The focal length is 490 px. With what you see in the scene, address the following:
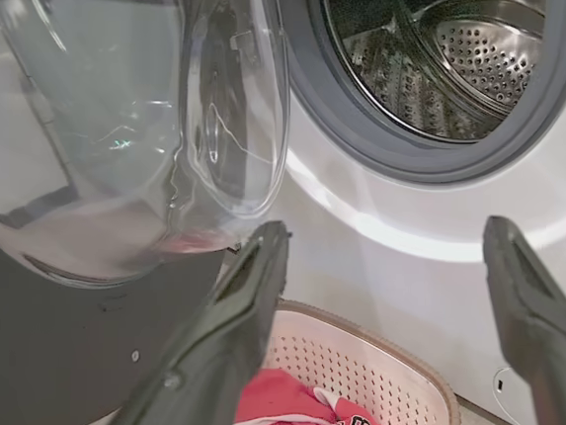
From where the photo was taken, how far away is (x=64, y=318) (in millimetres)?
299

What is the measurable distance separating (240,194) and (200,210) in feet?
0.095

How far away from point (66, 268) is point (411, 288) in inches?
14.77

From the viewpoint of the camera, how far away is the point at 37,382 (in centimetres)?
28.5

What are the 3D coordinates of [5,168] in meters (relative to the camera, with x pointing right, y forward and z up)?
(-0.126, 0.248, 0.021)

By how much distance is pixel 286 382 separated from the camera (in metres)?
0.629

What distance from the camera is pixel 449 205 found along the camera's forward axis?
1.547 feet

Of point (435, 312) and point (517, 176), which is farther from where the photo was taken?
point (435, 312)

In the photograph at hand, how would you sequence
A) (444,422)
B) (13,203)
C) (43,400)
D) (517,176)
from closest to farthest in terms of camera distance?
(13,203) → (43,400) → (517,176) → (444,422)

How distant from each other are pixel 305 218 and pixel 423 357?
228 millimetres

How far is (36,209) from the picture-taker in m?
0.262

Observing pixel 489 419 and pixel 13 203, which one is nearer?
pixel 13 203

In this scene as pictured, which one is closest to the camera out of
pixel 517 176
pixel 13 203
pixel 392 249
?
pixel 13 203

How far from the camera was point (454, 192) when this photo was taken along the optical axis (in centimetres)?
46.0

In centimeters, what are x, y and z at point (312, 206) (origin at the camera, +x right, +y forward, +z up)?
(3.8, 60.8, 0.6)

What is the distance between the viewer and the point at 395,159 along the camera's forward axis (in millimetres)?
497

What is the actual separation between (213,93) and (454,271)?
0.313 meters

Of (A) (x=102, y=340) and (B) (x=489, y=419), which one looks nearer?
(A) (x=102, y=340)

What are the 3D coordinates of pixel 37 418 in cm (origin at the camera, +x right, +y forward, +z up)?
(-12.4, 28.6, -10.5)

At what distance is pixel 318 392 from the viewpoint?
0.618 m

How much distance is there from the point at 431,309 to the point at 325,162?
0.688ft

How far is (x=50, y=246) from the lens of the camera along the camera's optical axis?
27.8cm

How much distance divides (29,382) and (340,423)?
36.1 centimetres
